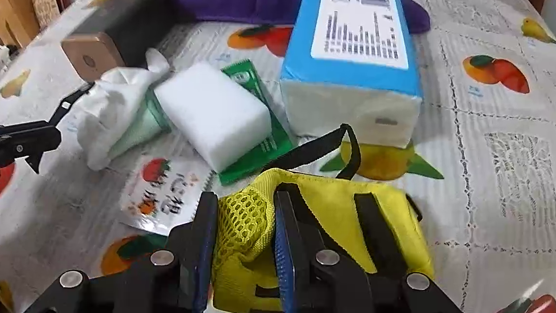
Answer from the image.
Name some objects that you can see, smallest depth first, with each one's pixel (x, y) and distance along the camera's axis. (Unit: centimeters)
1. white sponge: [222, 120], 19.0 cm
2. white plastic packet: [160, 194], 19.6 cm
3. crumpled white plastic bag: [102, 116], 22.8 cm
4. green packet: [244, 73], 27.2 cm

